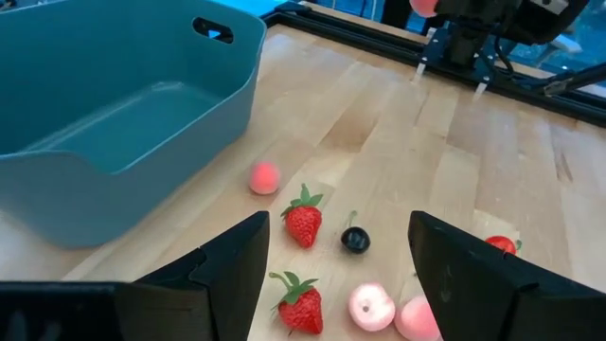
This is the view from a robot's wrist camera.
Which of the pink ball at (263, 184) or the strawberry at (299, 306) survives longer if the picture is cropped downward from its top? The strawberry.
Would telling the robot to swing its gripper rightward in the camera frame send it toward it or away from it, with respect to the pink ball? Away from it.
